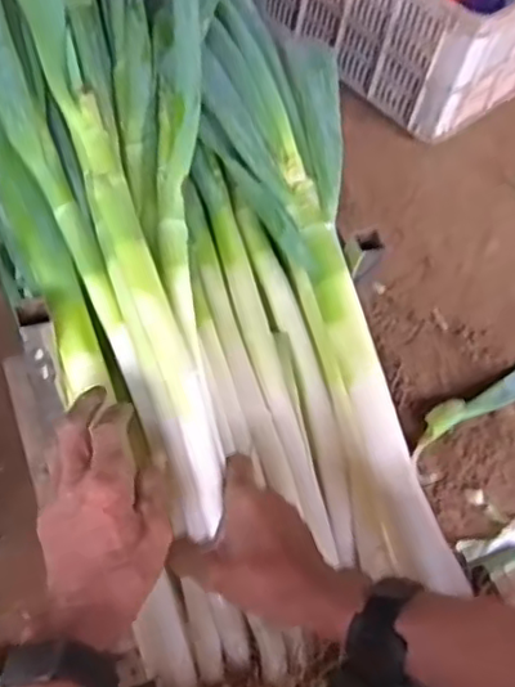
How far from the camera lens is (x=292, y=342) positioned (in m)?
0.650

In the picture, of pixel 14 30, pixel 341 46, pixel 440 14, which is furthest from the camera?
pixel 341 46

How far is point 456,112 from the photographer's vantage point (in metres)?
1.257

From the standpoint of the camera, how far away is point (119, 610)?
422 millimetres

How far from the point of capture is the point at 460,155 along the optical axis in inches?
50.18

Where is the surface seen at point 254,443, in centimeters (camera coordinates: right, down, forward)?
(-0.4, 8.4, 60.5)

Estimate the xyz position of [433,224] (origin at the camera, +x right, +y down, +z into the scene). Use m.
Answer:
(0.281, -0.189, 1.251)

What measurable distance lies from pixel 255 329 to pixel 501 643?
33.9 centimetres

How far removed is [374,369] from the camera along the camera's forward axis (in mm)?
597

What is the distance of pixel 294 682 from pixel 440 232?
0.888m

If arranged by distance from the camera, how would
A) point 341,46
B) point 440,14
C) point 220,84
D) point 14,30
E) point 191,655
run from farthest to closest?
point 341,46 → point 440,14 → point 220,84 → point 14,30 → point 191,655

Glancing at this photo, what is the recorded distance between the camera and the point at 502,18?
3.818 feet

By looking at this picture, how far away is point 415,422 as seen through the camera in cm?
104.9

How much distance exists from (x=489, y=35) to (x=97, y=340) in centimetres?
85.3

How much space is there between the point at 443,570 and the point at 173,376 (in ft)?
0.795

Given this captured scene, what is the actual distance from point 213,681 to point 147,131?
1.429 ft

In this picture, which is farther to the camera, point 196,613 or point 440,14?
point 440,14

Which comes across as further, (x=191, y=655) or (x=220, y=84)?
(x=220, y=84)

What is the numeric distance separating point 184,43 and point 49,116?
0.416 ft

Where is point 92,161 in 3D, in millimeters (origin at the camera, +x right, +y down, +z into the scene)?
(-124, -133, 550)

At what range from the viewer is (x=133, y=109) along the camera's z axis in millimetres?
632

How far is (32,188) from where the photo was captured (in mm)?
580

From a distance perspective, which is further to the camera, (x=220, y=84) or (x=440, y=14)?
(x=440, y=14)
